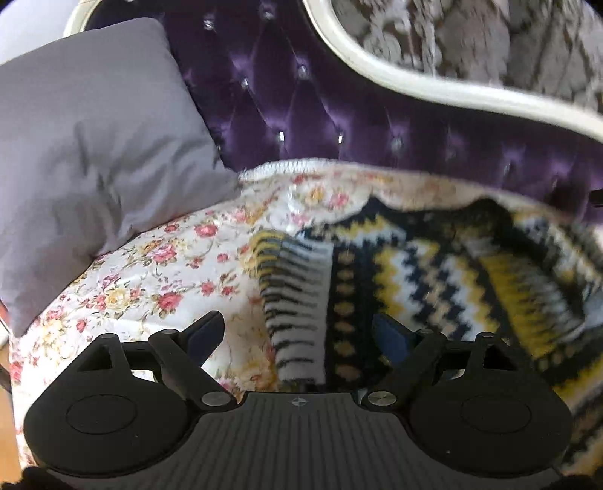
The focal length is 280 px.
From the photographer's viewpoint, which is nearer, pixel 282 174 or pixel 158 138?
pixel 158 138

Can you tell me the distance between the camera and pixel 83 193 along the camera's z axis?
21.5 centimetres

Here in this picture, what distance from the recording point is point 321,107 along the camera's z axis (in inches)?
15.68

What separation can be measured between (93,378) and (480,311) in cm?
22.0

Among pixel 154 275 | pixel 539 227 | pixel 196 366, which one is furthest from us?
pixel 539 227

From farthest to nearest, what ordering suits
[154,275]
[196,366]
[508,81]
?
[508,81] > [154,275] > [196,366]

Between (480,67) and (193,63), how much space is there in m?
0.463

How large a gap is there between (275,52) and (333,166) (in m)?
0.212

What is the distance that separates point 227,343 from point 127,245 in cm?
18.3

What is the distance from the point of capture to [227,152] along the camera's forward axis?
0.445 metres

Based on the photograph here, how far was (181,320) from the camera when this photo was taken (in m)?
0.195

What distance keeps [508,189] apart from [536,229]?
0.359 feet

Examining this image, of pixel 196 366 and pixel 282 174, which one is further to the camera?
pixel 282 174

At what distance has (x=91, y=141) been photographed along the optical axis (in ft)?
0.695

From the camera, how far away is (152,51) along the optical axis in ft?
0.859

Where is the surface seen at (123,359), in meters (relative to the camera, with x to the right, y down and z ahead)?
(-0.054, 0.033, 0.070)

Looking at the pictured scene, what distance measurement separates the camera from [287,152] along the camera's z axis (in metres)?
0.441

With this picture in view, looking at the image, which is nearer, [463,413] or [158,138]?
[463,413]

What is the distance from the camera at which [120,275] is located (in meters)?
0.230

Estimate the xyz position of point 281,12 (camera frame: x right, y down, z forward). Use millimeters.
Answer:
(-26, -389, 332)

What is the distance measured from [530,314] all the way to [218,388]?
0.225 meters

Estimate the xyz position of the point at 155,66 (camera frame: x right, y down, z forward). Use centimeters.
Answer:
(-17.8, -23.2, 26.2)

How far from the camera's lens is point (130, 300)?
0.689ft
